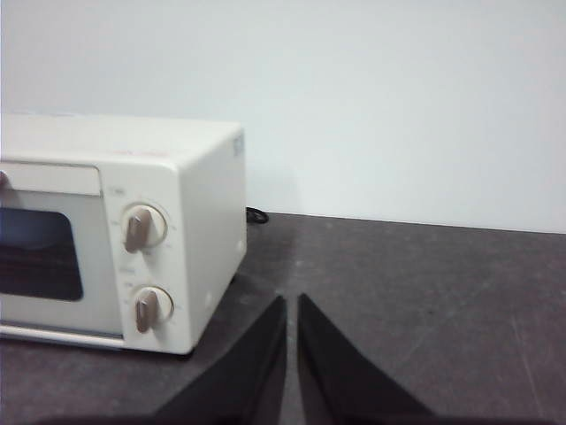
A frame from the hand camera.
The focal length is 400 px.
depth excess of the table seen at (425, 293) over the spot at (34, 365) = 147 mm.
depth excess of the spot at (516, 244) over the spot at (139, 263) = 344 mm.
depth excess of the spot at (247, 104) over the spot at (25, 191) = 379 mm.
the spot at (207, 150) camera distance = 362 mm.
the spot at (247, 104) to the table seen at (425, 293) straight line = 429 mm.
